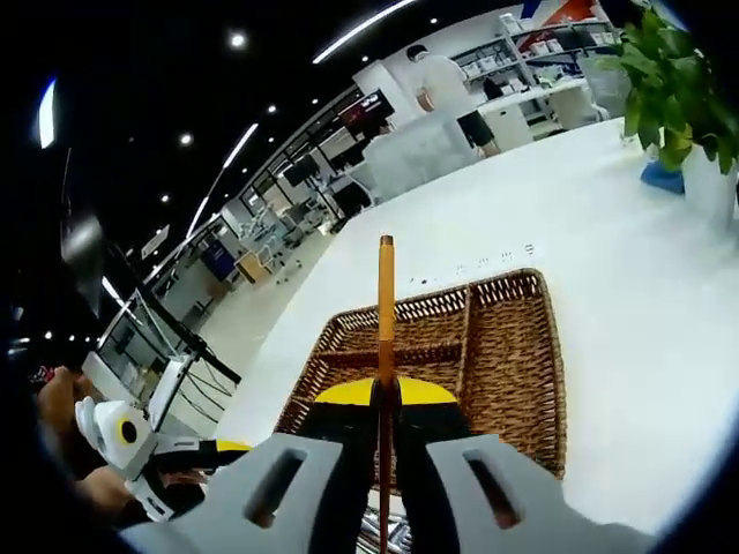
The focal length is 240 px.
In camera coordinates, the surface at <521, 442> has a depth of 15.8 cm.
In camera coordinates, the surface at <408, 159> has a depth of 99.9 cm.
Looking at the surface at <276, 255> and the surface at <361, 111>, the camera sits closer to the surface at <361, 111>.
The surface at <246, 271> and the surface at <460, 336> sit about 509.4 cm from each other.
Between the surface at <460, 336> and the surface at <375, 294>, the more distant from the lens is the surface at <375, 294>.
